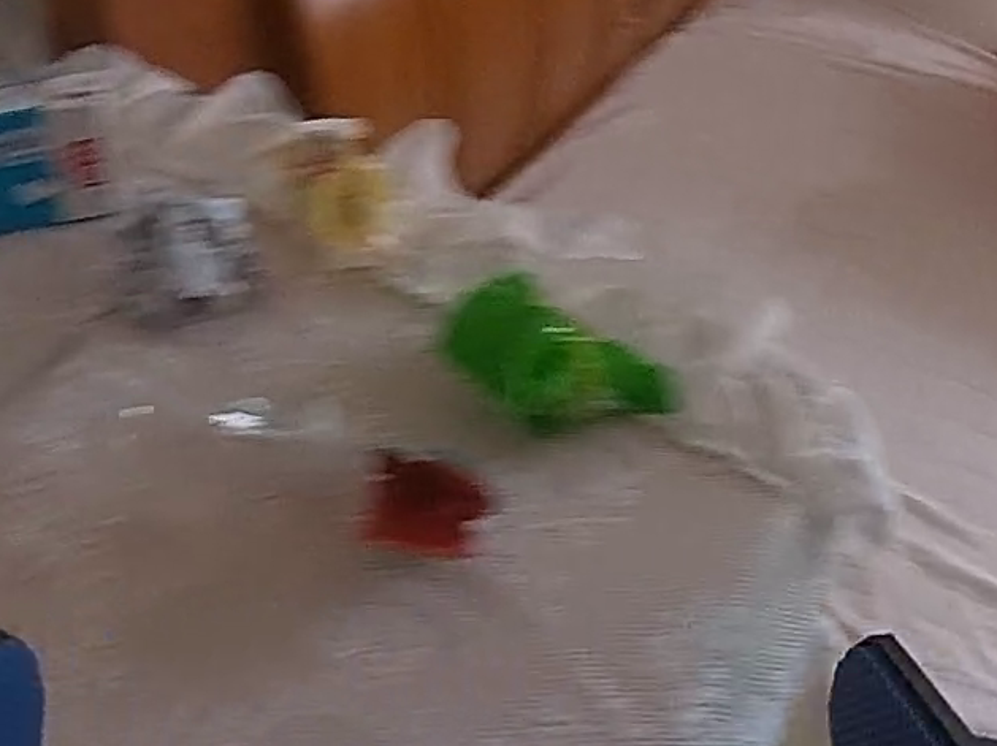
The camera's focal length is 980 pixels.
<question>Which is smaller in the real world: the green wrapper @ (x=552, y=358) or the red wrapper @ (x=422, y=506)?
[a] the red wrapper
[b] the green wrapper</question>
<answer>[a] the red wrapper</answer>
<question>In the photo, is the blue-white box @ (x=10, y=160) further right or further left than the red wrapper @ (x=422, y=506)?
[a] right
[b] left</question>
<answer>[b] left</answer>
<question>The blue-white box @ (x=10, y=160) is where the green wrapper @ (x=552, y=358) has to end up. Which way does it move, left or right?
[a] left
[b] right</question>
<answer>[a] left</answer>
<question>Given that the silvery scrap @ (x=187, y=263) won't move, must the red wrapper @ (x=422, y=506) go left or right to reach it?
[a] right
[b] left</question>
<answer>[b] left</answer>
<question>Starting from the green wrapper @ (x=552, y=358), which way in the image do you go to reach the red wrapper @ (x=422, y=506): up or down?
[a] up
[b] down</question>
<answer>[b] down</answer>
<question>In the image, does the green wrapper @ (x=552, y=358) appear up or down from the blue-white box @ (x=10, y=160)?
[a] down
[b] up</question>
<answer>[a] down</answer>
